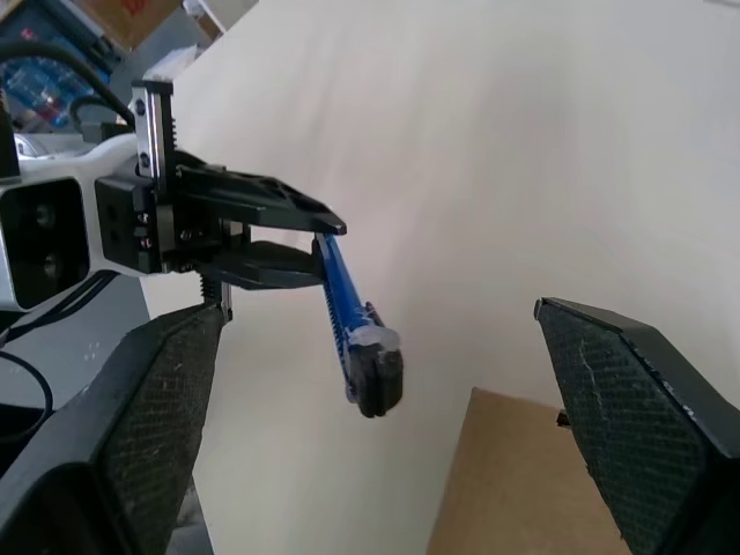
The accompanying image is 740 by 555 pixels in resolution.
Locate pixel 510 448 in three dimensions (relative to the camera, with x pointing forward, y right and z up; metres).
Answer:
(0.127, 0.041, -0.048)

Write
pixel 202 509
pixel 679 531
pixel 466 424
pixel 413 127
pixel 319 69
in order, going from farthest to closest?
pixel 319 69
pixel 413 127
pixel 202 509
pixel 466 424
pixel 679 531

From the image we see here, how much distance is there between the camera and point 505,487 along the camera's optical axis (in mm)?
123

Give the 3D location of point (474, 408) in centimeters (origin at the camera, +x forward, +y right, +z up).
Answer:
(13.6, 3.3, -4.0)

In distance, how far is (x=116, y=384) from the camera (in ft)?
0.203

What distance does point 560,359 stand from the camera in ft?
0.302

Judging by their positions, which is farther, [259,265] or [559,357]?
[259,265]

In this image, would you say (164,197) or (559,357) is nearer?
(559,357)

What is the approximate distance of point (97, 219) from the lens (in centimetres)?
18.0

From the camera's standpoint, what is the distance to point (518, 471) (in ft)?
0.406

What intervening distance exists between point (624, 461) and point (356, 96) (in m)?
0.348

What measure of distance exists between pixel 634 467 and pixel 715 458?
0.048 feet

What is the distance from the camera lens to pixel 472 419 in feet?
0.443

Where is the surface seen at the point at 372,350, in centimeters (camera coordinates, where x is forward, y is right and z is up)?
(9.0, 0.2, -1.5)

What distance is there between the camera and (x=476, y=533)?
0.399 feet

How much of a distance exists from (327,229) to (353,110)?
22.9 centimetres

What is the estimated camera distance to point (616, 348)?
0.071 metres

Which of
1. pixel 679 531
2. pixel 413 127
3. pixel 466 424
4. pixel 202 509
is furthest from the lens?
pixel 413 127

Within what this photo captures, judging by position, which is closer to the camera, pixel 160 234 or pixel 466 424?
pixel 466 424

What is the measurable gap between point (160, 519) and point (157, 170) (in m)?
0.135

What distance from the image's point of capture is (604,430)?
0.245 ft

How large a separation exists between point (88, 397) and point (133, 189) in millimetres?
127

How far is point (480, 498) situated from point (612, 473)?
60mm
